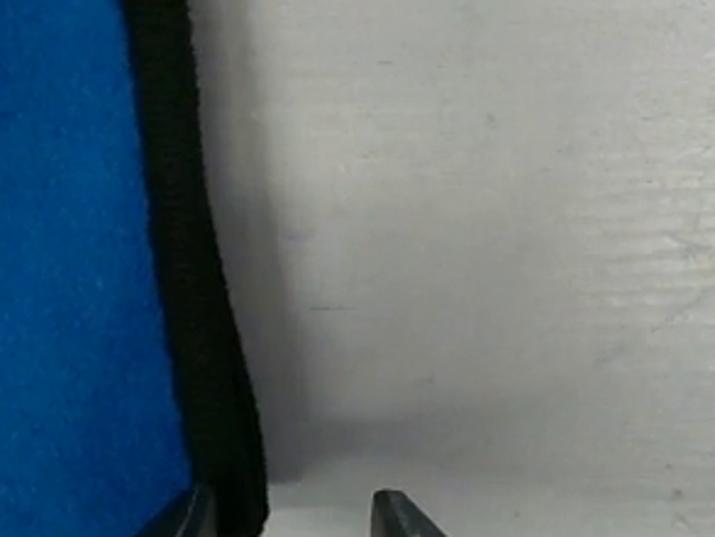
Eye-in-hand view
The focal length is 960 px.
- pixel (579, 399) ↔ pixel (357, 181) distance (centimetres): 4.9
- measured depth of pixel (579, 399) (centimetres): 15.4
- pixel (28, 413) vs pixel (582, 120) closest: pixel (582, 120)
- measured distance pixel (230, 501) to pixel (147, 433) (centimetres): 1.8
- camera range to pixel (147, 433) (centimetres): 16.0
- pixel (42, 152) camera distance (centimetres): 14.8
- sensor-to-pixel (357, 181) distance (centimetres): 14.8
